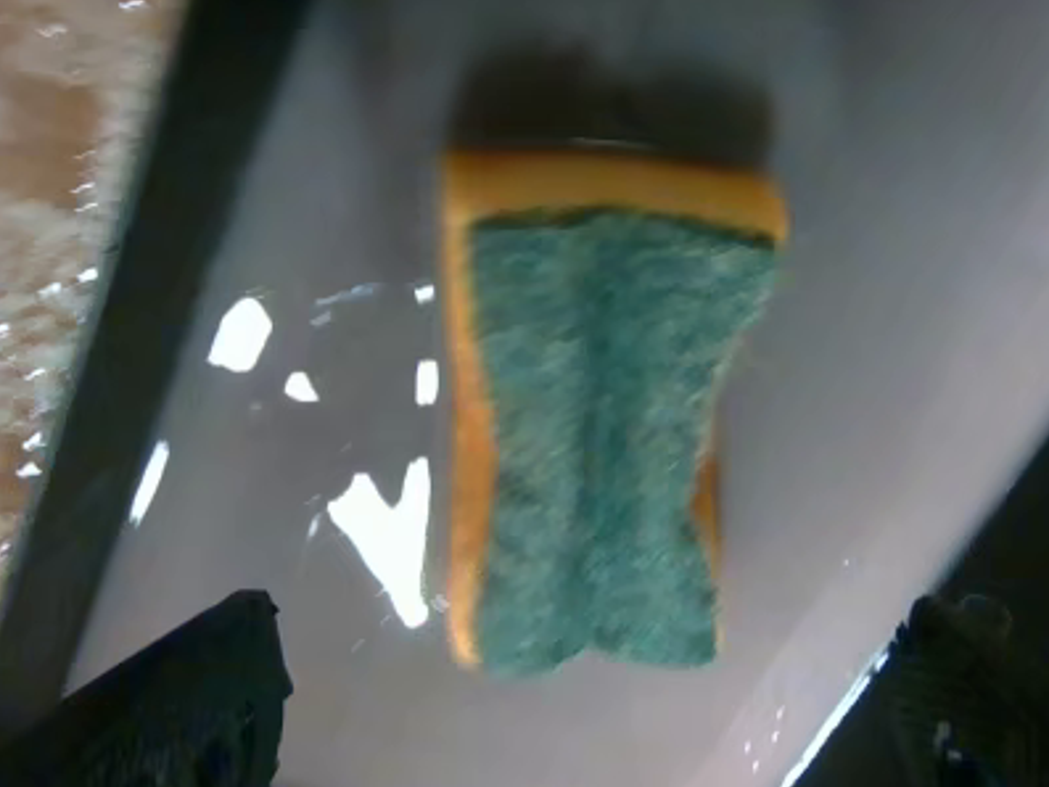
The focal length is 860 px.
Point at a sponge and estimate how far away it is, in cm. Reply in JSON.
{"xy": [611, 246], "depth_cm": 12.8}
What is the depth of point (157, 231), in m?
0.144
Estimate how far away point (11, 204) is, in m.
0.142
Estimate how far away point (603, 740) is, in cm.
20.6
